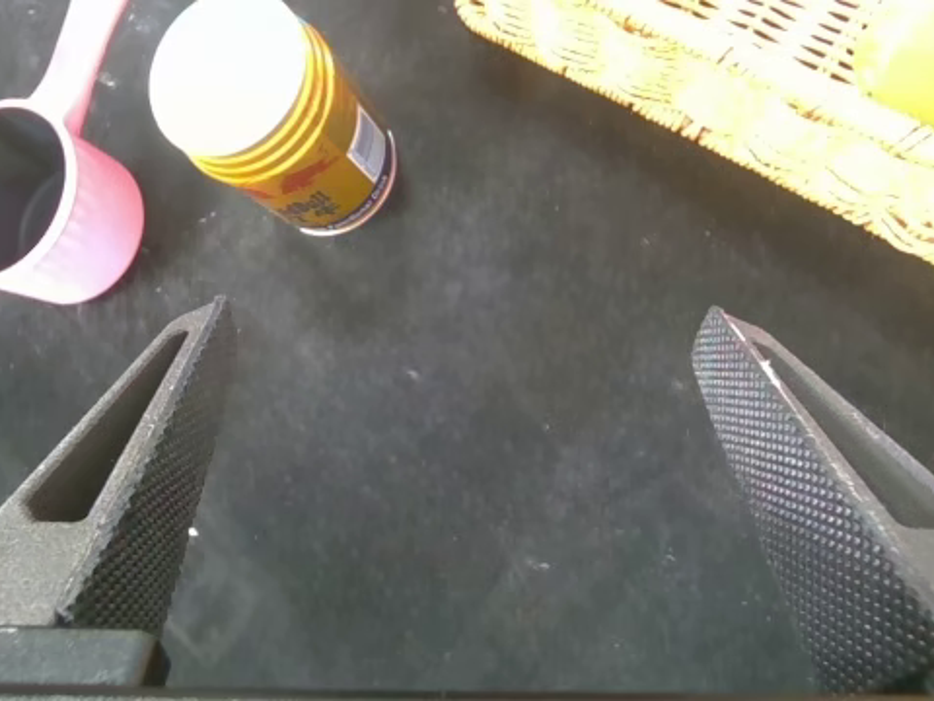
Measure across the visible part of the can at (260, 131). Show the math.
Actual size ≈ 5.9 cm
Opposite edges: (214, 177), (334, 58)
Apparent size = √((334 - 214)² + (177 - 58)²) = 169 px
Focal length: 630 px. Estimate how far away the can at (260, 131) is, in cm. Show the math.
Depth = focal length × actual size / apparent size = 630 × 5.9 / 169 = 22.0 cm
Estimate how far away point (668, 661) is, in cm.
23.7
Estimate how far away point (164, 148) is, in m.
0.325
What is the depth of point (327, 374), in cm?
28.8
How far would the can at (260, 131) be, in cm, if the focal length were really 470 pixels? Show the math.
Depth = focal length × actual size / apparent size = 470 × 5.9 / 169 = 16.4 cm
